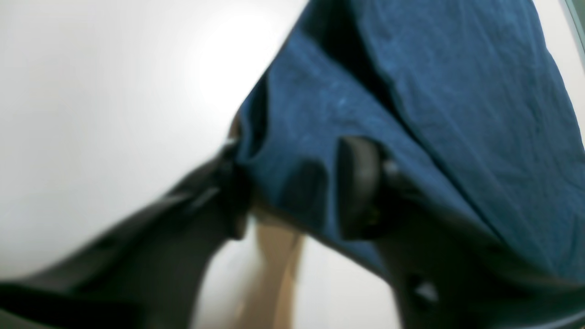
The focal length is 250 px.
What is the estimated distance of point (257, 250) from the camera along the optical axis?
125 millimetres

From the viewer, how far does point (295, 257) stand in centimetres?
13.3

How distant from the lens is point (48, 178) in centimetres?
8.8

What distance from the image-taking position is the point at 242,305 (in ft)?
0.400

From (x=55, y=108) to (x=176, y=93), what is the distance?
0.041 metres

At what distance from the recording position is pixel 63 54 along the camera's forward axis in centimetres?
9.0

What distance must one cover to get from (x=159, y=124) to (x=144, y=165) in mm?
18

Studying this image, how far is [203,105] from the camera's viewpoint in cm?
11.2

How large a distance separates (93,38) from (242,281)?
4.77 inches

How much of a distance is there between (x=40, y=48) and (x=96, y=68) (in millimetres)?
17

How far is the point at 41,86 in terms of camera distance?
87mm

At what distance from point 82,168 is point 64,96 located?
2.7 cm

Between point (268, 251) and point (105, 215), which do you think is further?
point (268, 251)

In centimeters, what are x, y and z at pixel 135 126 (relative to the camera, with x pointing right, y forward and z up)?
(-6.5, 10.0, 1.7)

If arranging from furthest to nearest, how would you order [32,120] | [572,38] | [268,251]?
[572,38], [268,251], [32,120]

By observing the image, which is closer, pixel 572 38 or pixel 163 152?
pixel 163 152

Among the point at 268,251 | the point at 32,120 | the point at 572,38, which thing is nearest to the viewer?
the point at 32,120

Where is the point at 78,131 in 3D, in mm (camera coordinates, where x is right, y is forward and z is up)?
(-82, 92, 13)

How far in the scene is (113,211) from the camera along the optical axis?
0.319 ft

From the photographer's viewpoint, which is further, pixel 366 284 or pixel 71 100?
pixel 366 284

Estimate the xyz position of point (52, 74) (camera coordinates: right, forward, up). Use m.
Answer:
(-0.089, 0.089, 0.034)

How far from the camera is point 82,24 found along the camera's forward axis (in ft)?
0.304

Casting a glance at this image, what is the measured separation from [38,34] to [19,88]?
2.1 cm
